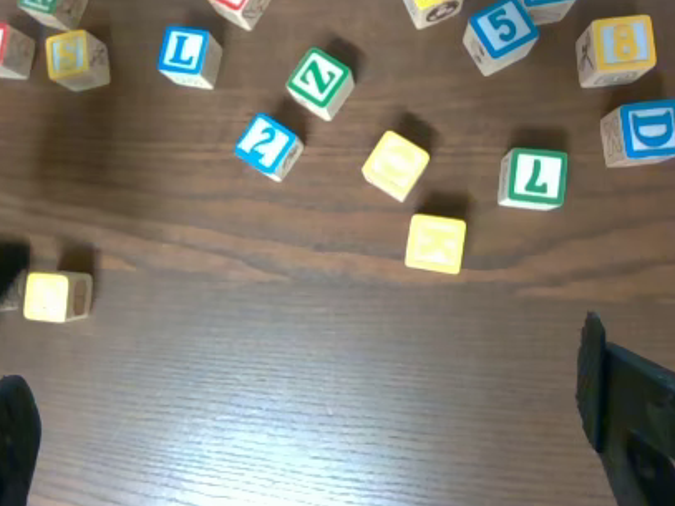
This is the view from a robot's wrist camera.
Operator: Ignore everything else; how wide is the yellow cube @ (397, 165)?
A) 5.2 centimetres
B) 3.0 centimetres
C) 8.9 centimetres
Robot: B)
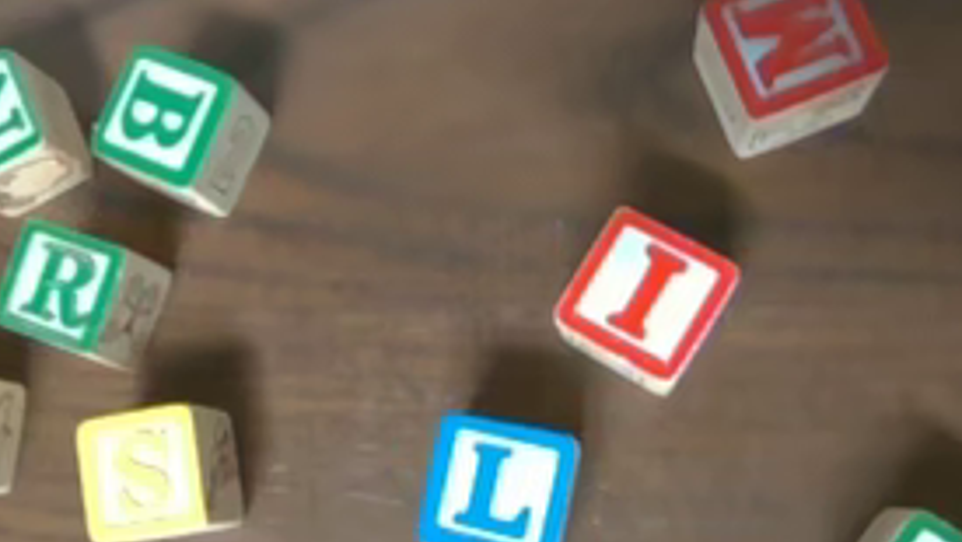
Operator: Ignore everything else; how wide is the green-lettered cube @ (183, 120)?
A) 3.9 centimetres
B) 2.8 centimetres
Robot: A)
